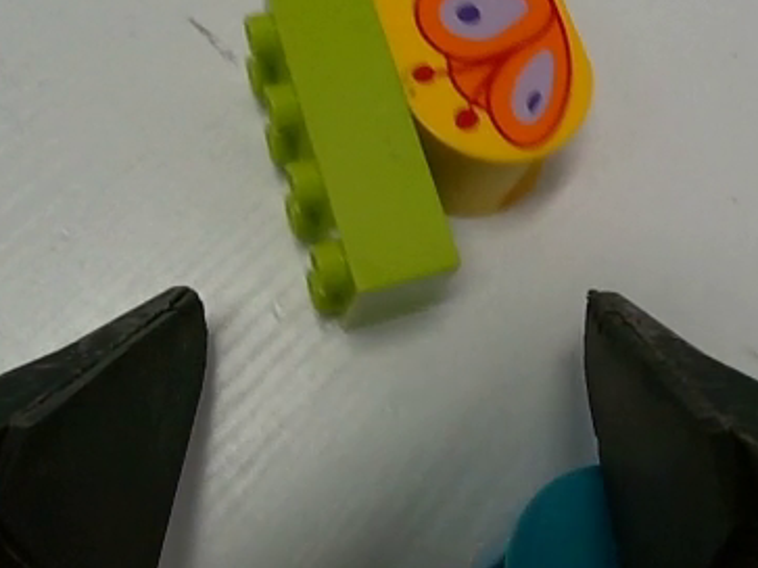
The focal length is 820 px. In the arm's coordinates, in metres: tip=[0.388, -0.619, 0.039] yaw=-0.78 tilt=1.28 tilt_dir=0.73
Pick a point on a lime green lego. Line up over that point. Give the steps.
Lime green lego: pixel (341, 134)
Going straight down, the gripper lands at: (391, 308)
Offset right in the picture ≈ -0.012 m
Offset up in the picture ≈ 0.028 m
Picture right, in the arm's axes = (cos(yaw), sin(yaw)) = (cos(-0.78), sin(-0.78)) = (0.711, -0.703)
Picture up, in the arm's axes = (-sin(yaw), cos(yaw)) = (0.703, 0.711)
Move = offset right × picture right + offset up × picture up = -0.012 × (0.711, -0.703) + 0.028 × (0.703, 0.711) = (0.011, 0.028) m
Goal = tip + move = (0.388, -0.619) + (0.011, 0.028) = (0.399, -0.591) m
Length of the move = √(0.011² + 0.028²) = 0.030 m
Lined up before the move (within 0.02 m)? 0.030 ≥ 0.02, so no
